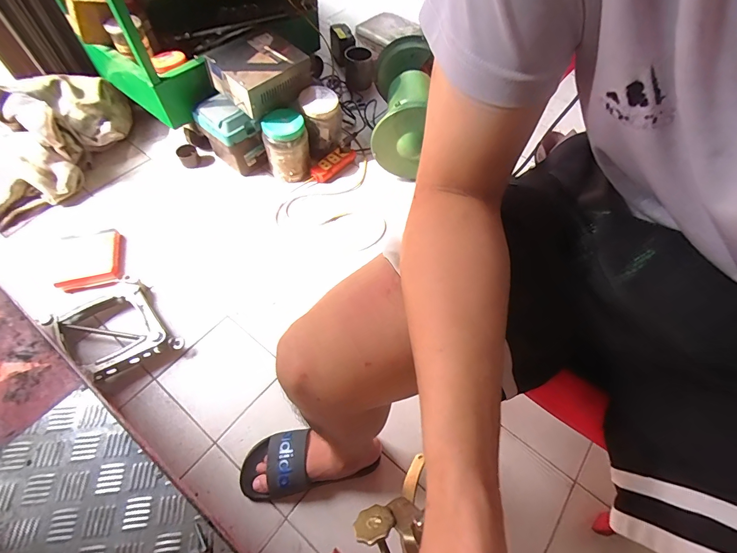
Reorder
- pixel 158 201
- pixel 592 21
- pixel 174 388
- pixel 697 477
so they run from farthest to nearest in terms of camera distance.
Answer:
pixel 158 201, pixel 174 388, pixel 697 477, pixel 592 21

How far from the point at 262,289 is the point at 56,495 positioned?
506 millimetres

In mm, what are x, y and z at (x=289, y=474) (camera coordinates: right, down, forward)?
(-140, 349, 639)

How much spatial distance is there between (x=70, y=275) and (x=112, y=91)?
543 mm

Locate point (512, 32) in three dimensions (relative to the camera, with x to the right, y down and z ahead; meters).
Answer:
(0.079, -0.134, 0.200)

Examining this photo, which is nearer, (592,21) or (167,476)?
(592,21)

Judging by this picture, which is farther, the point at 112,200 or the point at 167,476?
the point at 112,200

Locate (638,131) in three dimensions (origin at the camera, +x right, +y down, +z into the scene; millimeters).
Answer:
(150, -81, 202)

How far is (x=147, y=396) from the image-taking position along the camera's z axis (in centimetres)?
73.6

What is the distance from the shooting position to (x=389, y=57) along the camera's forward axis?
3.358 ft

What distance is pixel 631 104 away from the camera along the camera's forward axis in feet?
0.636

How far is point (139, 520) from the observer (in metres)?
0.496

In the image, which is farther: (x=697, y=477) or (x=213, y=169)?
(x=213, y=169)

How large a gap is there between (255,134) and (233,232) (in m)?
0.266

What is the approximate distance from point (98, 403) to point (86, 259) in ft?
1.443

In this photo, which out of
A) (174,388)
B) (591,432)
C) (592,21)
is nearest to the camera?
(592,21)

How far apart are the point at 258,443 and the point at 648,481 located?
607 millimetres

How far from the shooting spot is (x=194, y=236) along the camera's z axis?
95.8 centimetres

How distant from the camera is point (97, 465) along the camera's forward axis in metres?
0.525

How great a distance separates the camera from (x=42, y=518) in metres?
0.492

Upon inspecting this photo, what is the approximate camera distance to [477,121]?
24.4 centimetres

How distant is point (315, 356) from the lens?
288 mm

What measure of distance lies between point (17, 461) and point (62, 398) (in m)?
0.092
